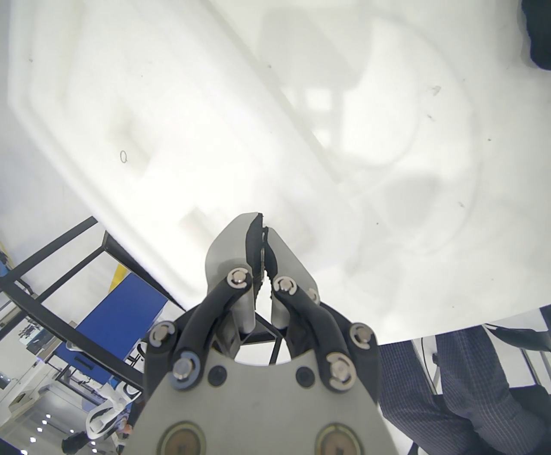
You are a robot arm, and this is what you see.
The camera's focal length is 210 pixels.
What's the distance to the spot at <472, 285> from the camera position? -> It's 18.7 cm away.
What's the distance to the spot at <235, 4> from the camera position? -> It's 12.5 cm away.
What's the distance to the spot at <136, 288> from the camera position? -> It's 181.8 cm away.
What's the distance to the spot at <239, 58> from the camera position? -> It's 13.9 cm away.
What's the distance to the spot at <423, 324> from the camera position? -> It's 23.7 cm away.
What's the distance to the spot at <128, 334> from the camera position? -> It's 162.5 cm away.
